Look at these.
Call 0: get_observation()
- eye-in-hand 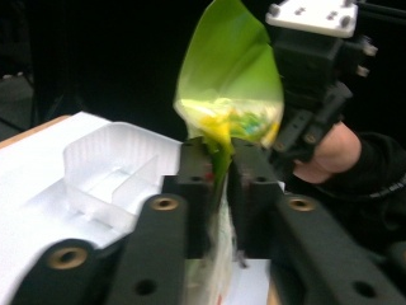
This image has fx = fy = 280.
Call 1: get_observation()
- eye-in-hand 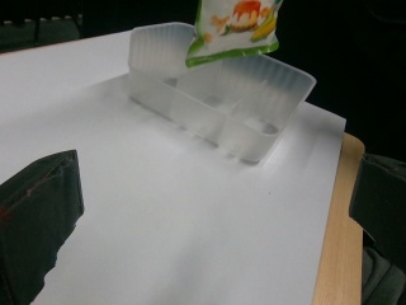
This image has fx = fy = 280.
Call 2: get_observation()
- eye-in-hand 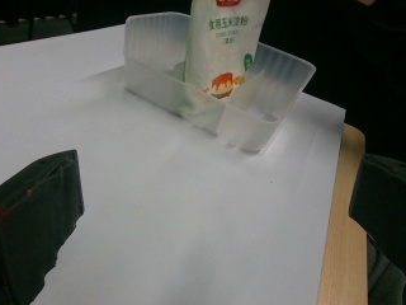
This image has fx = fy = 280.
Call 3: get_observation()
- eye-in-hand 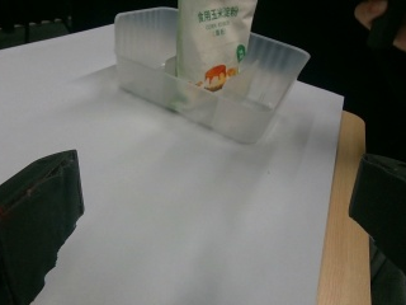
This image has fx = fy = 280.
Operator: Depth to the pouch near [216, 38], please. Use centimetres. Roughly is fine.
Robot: 32 centimeters
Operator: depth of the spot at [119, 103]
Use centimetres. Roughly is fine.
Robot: 35 centimeters
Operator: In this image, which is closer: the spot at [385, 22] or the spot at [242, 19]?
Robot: the spot at [385, 22]
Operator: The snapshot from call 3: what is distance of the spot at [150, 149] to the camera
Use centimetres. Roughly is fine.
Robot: 29 centimeters
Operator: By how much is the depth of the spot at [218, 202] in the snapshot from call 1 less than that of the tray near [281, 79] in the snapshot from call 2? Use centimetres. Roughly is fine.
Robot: 12 centimeters
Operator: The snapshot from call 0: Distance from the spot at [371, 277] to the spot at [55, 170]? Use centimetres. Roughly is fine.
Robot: 49 centimeters
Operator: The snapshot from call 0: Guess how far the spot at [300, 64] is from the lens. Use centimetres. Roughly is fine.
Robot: 20 centimeters
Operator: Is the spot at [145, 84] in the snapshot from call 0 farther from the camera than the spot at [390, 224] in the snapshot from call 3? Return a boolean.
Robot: true
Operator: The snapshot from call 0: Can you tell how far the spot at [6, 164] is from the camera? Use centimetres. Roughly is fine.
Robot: 44 centimeters
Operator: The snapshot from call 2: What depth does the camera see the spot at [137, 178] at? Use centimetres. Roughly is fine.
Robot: 26 centimeters
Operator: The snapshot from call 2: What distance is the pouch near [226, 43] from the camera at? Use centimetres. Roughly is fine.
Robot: 33 centimeters
